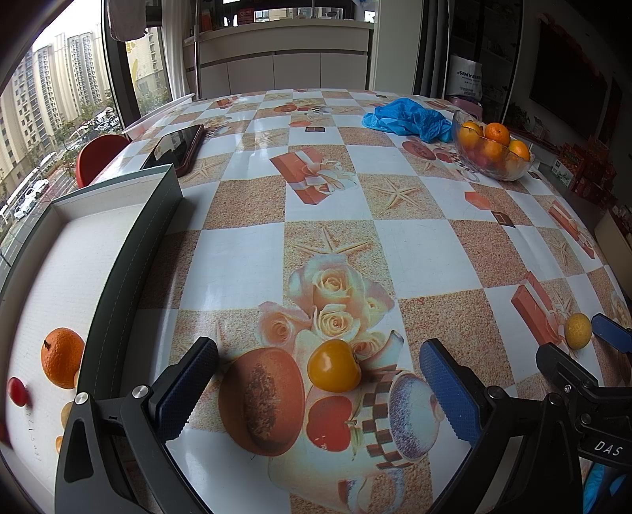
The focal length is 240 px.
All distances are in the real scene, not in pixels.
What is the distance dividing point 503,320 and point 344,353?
0.11 m

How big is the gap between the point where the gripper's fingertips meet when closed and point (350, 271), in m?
0.04

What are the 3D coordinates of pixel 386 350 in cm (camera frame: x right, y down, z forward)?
(3.4, 4.0, 11.4)

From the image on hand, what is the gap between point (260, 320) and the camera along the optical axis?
0.12 meters

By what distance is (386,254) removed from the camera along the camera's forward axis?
0.501 ft

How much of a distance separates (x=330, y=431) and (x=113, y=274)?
5.38 inches

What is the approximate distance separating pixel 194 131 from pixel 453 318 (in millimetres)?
382

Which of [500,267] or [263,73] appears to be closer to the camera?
[500,267]

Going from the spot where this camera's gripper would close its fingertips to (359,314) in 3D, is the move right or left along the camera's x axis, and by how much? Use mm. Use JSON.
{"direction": "right", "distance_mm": 22}

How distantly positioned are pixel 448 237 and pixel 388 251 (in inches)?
2.12

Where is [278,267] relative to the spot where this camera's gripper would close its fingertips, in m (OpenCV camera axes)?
(-0.024, -0.036, 0.014)

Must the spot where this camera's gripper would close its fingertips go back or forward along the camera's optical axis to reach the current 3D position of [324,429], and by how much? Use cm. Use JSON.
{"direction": "back", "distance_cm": 3.9}

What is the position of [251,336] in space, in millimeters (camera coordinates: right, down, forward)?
(-35, 34, 118)

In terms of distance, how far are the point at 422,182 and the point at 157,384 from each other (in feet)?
0.81

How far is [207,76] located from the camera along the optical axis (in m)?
1.02

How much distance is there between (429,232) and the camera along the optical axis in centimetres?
16.5

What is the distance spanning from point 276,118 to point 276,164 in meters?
0.16

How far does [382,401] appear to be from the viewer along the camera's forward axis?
0.10m

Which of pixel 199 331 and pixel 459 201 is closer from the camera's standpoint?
pixel 199 331

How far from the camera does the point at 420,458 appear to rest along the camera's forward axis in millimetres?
79

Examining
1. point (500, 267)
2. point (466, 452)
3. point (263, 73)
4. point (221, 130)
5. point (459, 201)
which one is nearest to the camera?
point (466, 452)

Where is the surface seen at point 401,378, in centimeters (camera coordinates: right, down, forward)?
(4.0, 5.2, 10.5)

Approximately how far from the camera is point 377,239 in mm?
161

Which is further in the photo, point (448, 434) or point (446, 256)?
point (446, 256)

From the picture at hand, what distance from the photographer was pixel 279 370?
0.11 metres

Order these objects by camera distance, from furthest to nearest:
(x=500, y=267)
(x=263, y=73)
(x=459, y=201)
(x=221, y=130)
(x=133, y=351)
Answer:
1. (x=263, y=73)
2. (x=221, y=130)
3. (x=459, y=201)
4. (x=500, y=267)
5. (x=133, y=351)

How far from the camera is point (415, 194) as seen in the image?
195 millimetres
